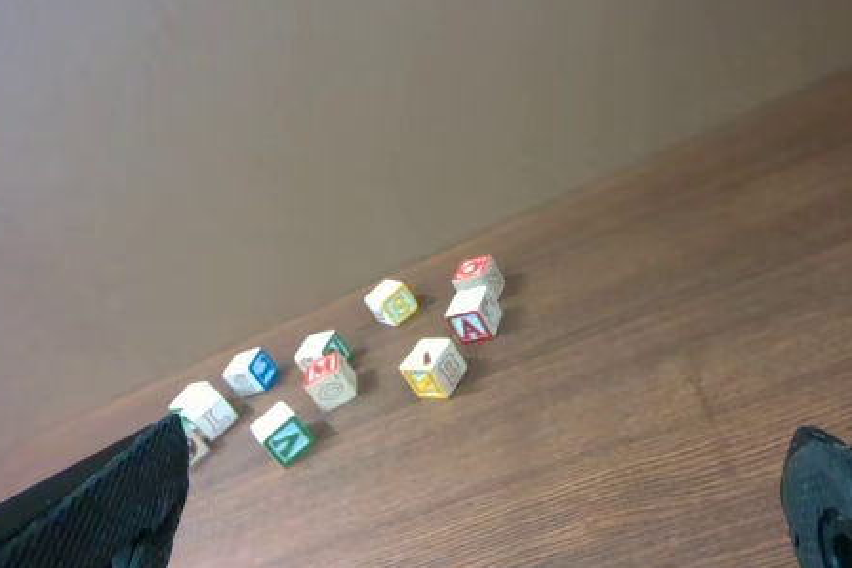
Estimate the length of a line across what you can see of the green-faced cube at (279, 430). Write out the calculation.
Physical size ≈ 3.9 cm
Endpoints: (265, 414), (300, 454)
Size in pixels = √((300 - 265)² + (454 - 414)²) = 53 px
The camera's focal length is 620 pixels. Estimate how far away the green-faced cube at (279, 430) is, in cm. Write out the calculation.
Depth = focal length × physical size / size in pixels = 620 × 3.9 / 53 = 45.6 cm
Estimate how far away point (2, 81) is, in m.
0.56
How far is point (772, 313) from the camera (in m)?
0.35
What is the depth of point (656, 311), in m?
0.40
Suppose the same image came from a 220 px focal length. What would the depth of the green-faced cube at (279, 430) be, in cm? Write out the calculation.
Depth = focal length × physical size / size in pixels = 220 × 3.9 / 53 = 16.2 cm
